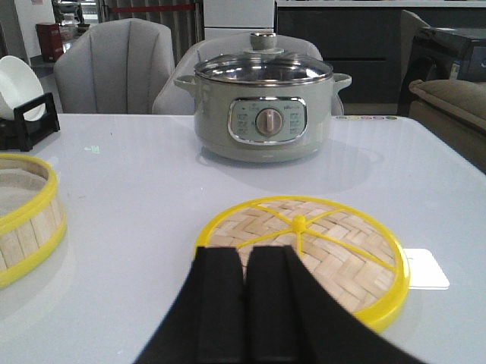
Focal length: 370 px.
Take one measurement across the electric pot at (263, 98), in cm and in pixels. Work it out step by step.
Real size ≈ 25.9 cm
Opposite edges: (195, 65), (324, 138)
Apparent size = √((324 - 195)² + (138 - 65)²) = 148 px
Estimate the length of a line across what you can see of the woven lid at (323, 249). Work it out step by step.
Real size ≈ 21.0 cm
Opposite edges: (232, 207), (407, 289)
Apparent size = √((407 - 232)² + (289 - 207)²) = 193 px
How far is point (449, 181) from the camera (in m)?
0.574
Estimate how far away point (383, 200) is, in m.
0.520
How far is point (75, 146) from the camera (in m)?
0.703
